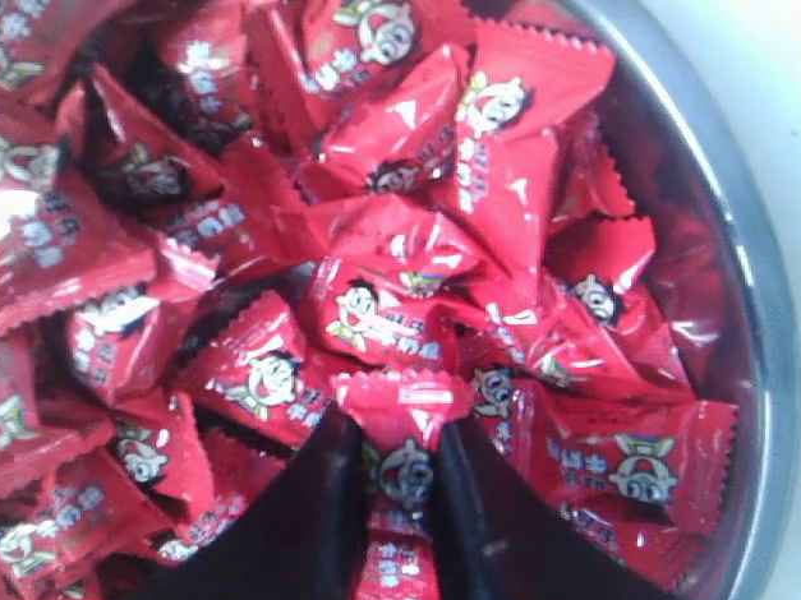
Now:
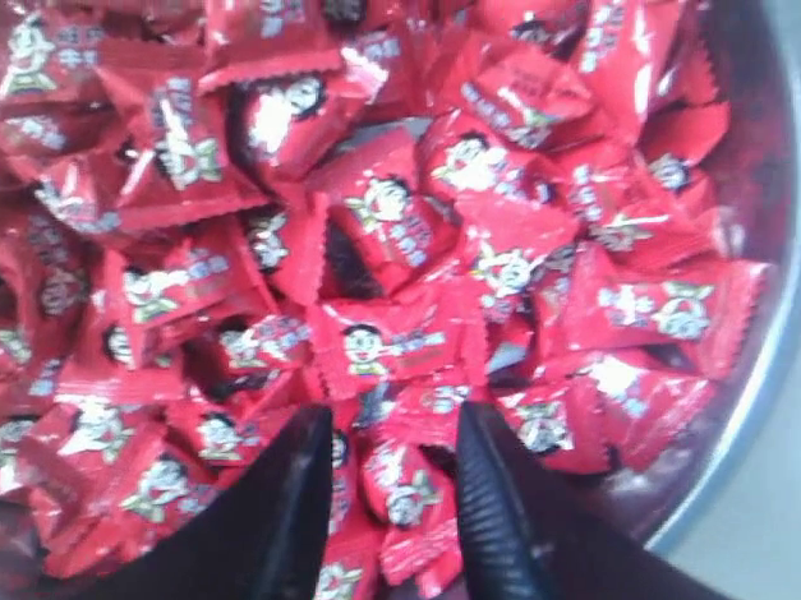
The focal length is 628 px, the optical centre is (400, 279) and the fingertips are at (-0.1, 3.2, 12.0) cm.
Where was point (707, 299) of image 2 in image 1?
[669, 455]
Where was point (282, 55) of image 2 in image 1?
[78, 278]
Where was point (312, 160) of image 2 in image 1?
[158, 368]
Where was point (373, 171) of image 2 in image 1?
[248, 352]
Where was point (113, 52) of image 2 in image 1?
out of view
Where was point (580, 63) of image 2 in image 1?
[457, 201]
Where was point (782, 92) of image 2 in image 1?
[708, 195]
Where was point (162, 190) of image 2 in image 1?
out of view
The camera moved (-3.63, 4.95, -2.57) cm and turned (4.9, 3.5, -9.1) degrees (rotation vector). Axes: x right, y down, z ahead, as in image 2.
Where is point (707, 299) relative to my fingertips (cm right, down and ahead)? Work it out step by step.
In image 1: (669, 455)
Lens distortion: small
Without the rotation = (669, 455) rotated by (-4.9, -3.5, 9.1) degrees = (597, 548)
Parallax in y = 548 - 299 = 249 px
Pixels from centre = 548 - 279 = 269 px
Depth = (focal length · move down - pixels from centre · move ahead) / parallax = (628 · 4.95 - 269 · (-2.57)) / 249 = (3108.6 - (-691.33)) / 249 = 3799.93 / 249 = 15.3 cm
Right of the camera = (x - centre x) · depth / focal length = (707 - 400) · 15.3 / 628 = 7.5 cm
Down from the camera = (y - centre y) · depth / focal length = (299 - 279) · 15.3 / 628 = 0.5 cm
Offset = (right, down, depth) - fingertips = (7.5, 0.5, 15.3) - (-0.1, 3.2, 12.0) = (7.6, -2.7, 3.3) cm
Between the fingers? no
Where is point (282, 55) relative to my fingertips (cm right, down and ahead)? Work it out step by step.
In image 1: (78, 278)
Lens distortion: small
Without the rotation = (78, 278) rotated by (-4.9, -3.5, 9.1) degrees = (28, 277)
Parallax in x = 28 - 282 = -254 px
Pixels from centre = 28 - 400 = -372 px
Depth = (focal length · move right - pixels from centre · move ahead) / parallax = (628 · (-3.63) - (-372) · (-2.57)) / (-254) = (-2279.64 - 956.04) / (-254) = -3235.68 / (-254) = 12.7 cm
Right of the camera = (x - centre x) · depth / focal length = (282 - 400) · 12.7 / 628 = -2.4 cm
Down from the camera = (y - centre y) · depth / focal length = (55 - 279) · 12.7 / 628 = -4.5 cm
Offset = (right, down, depth) - fingertips = (-2.4, -4.5, 12.7) - (-0.1, 3.2, 12.0) = (-2.3, -7.7, 0.7) cm
Between the fingers? no
